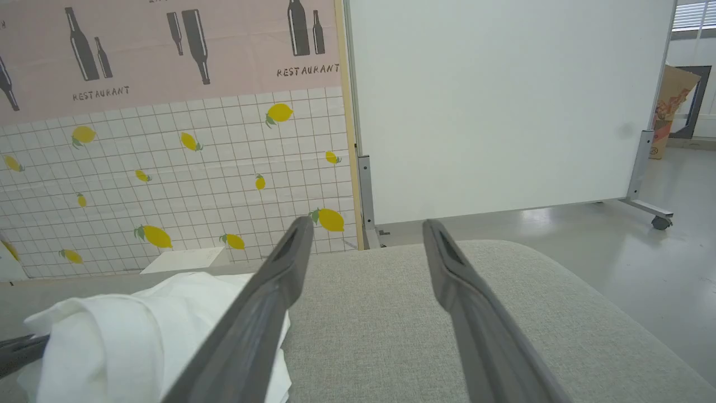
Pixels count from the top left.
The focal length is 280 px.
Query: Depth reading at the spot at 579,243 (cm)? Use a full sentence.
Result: The distance from the camera to the spot at 579,243 is 101.2 cm.
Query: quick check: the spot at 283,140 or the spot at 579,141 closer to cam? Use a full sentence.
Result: Of the spot at 283,140 and the spot at 579,141, nearest the camera position is the spot at 283,140.
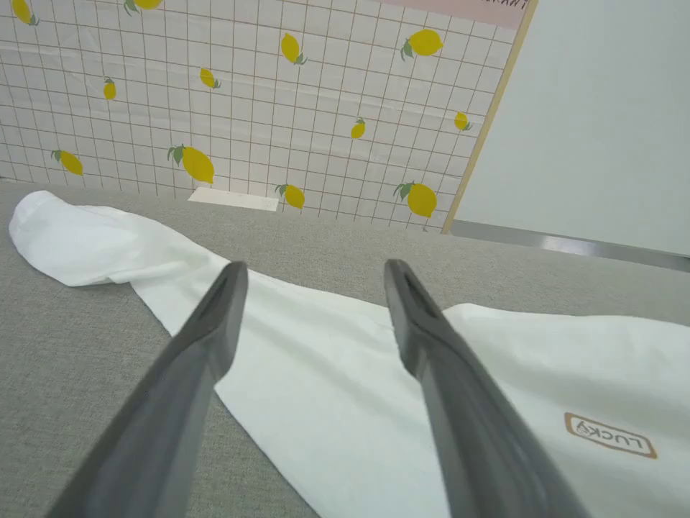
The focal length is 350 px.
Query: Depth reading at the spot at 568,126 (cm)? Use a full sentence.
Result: The distance from the camera to the spot at 568,126 is 104.6 cm.
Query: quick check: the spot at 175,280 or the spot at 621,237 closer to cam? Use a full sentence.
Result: Of the spot at 175,280 and the spot at 621,237, nearest the camera position is the spot at 175,280.
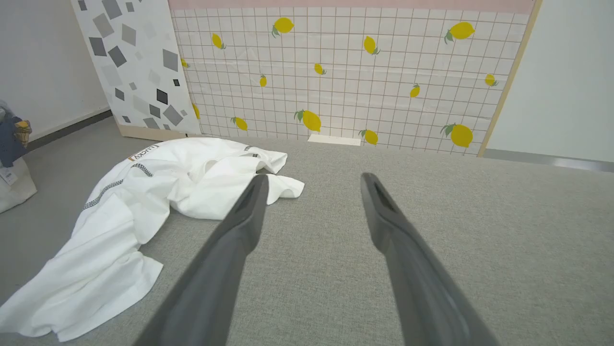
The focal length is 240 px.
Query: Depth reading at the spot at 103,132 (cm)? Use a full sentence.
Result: The distance from the camera to the spot at 103,132 is 140.6 cm.
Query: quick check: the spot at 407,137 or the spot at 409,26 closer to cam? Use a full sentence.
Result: Of the spot at 407,137 and the spot at 409,26, nearest the camera position is the spot at 409,26.
